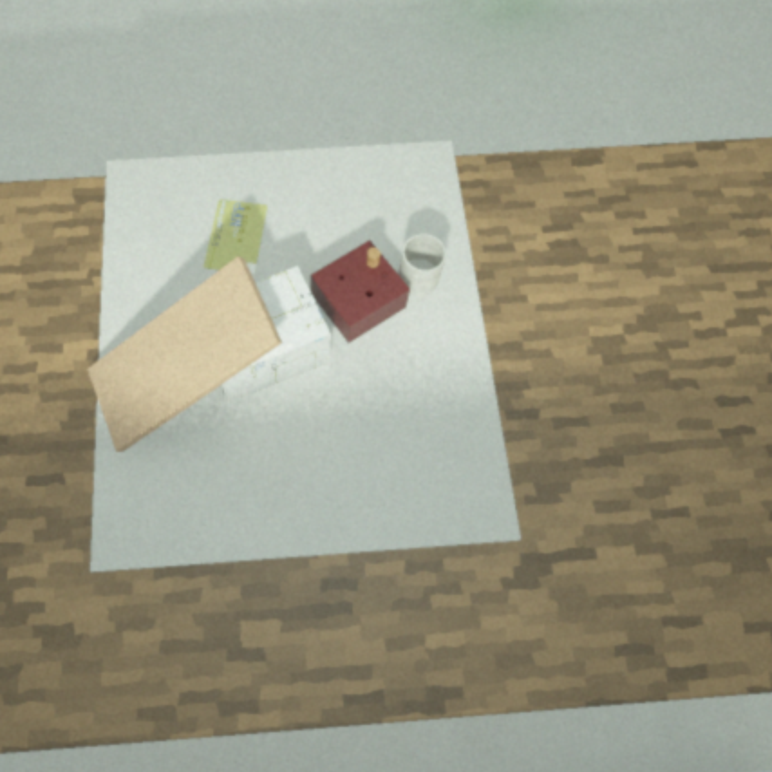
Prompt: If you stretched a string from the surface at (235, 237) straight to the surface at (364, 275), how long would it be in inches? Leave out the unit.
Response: 6.0

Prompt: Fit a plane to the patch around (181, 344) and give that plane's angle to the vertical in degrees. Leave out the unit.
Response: 58

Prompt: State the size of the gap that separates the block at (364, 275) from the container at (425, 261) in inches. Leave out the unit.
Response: 0.4

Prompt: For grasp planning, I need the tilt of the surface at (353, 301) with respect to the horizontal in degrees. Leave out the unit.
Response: 0

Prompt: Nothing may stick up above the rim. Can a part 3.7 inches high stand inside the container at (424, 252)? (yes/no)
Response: no

